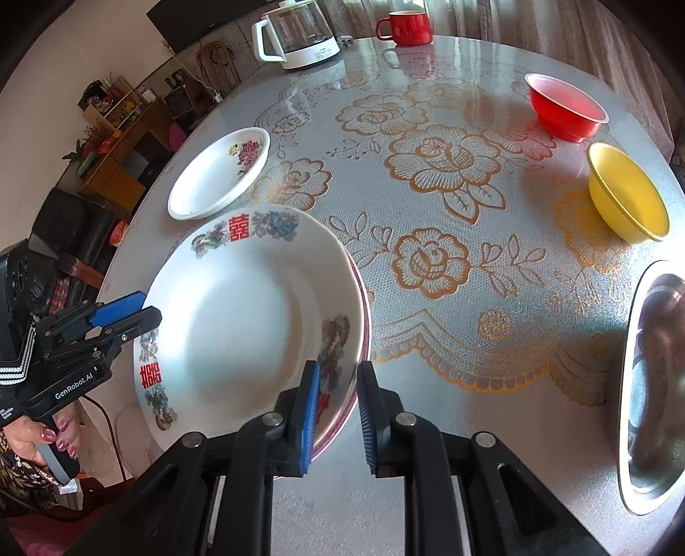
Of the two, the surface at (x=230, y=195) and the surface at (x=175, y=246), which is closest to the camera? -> surface at (x=230, y=195)
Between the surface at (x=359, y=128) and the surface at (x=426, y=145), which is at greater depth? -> surface at (x=359, y=128)
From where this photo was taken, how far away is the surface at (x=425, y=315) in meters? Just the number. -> 0.165
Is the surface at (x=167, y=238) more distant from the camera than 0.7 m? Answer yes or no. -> No.
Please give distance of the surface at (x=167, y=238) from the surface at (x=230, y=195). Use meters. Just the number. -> 0.129
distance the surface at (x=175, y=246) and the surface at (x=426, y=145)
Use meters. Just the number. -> 0.302
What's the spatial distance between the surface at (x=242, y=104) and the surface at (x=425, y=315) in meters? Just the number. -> 0.529
